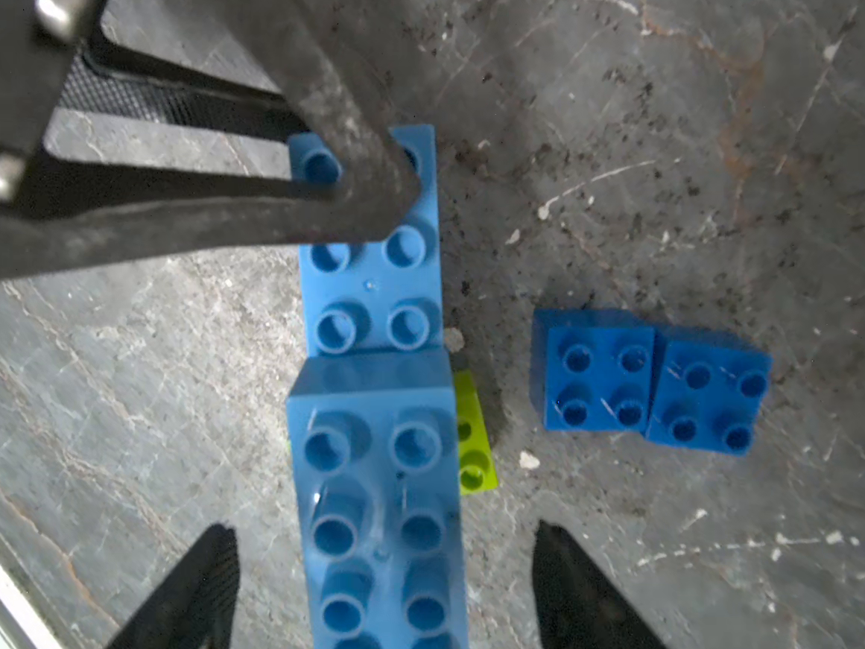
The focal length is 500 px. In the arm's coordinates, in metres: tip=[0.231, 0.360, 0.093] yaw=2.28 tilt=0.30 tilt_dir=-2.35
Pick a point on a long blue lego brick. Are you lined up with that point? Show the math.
Long blue lego brick: pixel (370, 404)
Spot straight below the gripper: (396, 548)
Error right in the picture ≈ -0.005 m
Error up in the picture ≈ 0.028 m
Picture right, in the arm's axes = (cos(yaw), sin(yaw)) = (cos(2.28), sin(2.28)) = (-0.651, 0.759)
Picture up, in the arm's axes = (-sin(yaw), cos(yaw)) = (-0.759, -0.651)
Move = error right × picture right + error up × picture up = -0.005 × (-0.651, 0.759) + 0.028 × (-0.759, -0.651) = (-0.018, -0.022) m
Goal = tip + move = (0.231, 0.360) + (-0.018, -0.022) = (0.213, 0.338) m
Distance to move = √((-0.018)² + (-0.022)²) = 0.028 m
Lined up (within 0.02 m)? 0.028 ≥ 0.02, so no
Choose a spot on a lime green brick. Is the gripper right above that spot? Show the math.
Lime green brick: pixel (474, 454)
Spot straight below the gripper: (396, 548)
Error right in the picture ≈ 0.024 m
Error up in the picture ≈ -0.017 m, after correcting for the viewing angle (in raw pixels, the point is above the landing spot)
Picture right, in the arm's axes = (cos(yaw), sin(yaw)) = (cos(2.28), sin(2.28)) = (-0.651, 0.759)
Picture up, in the arm's axes = (-sin(yaw), cos(yaw)) = (-0.759, -0.651)
Move = error right × picture right + error up × picture up = 0.024 × (-0.651, 0.759) + (-0.017) × (-0.759, -0.651) = (-0.003, 0.029) m
Goal = tip + move = (0.231, 0.360) + (-0.003, 0.029) = (0.228, 0.389) m
Distance to move = √((-0.003)² + 0.029²) = 0.029 m
Lined up (within 0.02 m)? 0.029 ≥ 0.02, so no
